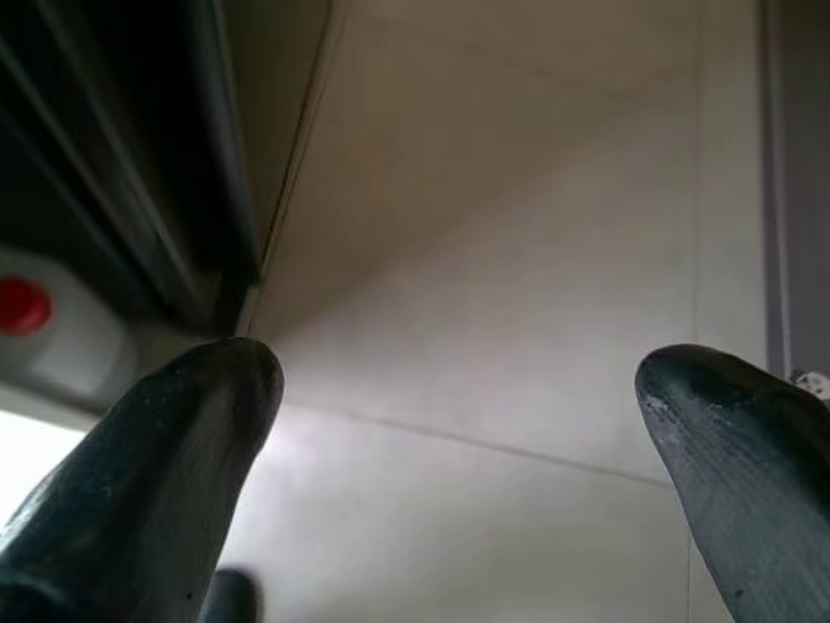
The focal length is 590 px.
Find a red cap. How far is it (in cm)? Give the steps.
Pixel: (23, 321)
Opposite edges: (14, 276), (14, 334)
Apparent size = 334 - 276 = 58 px
Actual size ≈ 4.4 cm
Depth = focal length · actual size / apparent size = 590 · 4.4 / 58 = 44.8 cm
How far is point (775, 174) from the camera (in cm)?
93.6
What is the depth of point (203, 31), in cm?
31.7
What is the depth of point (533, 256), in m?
0.83
